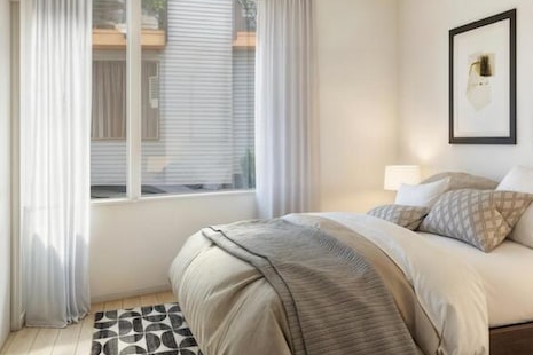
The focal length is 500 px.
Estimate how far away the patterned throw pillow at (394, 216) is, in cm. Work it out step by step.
Edges: (370, 209), (419, 227)
True size ≈ 33.4 cm
Size in the image = √((419 - 370)² + (227 - 209)²) = 52 px
Distance = focal length × true size / size in the image = 500 × 33.4 / 52 = 321.2 cm
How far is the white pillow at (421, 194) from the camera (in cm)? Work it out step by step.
Edges: (395, 196), (447, 188)
True size ≈ 36.2 cm
Size in the image = √((447 - 395)² + (196 - 188)²) = 53 px
Distance = focal length × true size / size in the image = 500 × 36.2 / 53 = 341.5 cm
